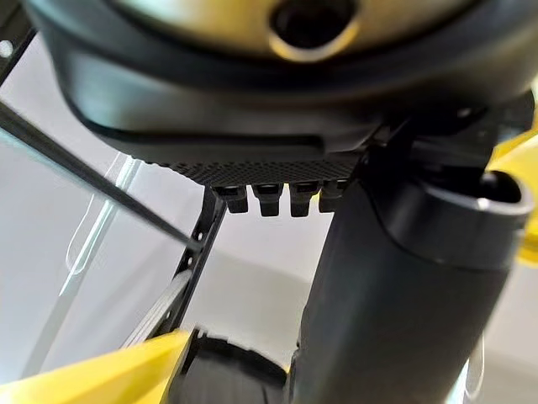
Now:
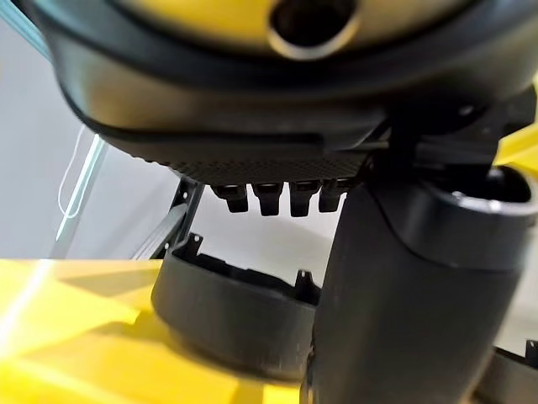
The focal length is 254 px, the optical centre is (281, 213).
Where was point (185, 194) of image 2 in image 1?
[189, 261]
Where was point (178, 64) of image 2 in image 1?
on the gripper
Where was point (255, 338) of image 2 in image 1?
out of view
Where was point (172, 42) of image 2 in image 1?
on the gripper
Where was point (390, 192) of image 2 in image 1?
on the gripper
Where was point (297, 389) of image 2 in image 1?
out of view
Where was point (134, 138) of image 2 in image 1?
on the gripper
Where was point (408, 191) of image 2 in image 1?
on the gripper
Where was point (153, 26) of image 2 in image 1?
on the gripper
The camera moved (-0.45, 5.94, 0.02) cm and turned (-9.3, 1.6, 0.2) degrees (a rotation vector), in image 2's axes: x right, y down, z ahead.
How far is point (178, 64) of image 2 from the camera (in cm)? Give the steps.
Same point in image 1: it moves with the camera, so can't triangulate
Depth: about 4.9 cm
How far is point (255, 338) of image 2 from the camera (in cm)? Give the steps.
Same point in image 1: out of view, so can't triangulate
Depth: about 14.0 cm
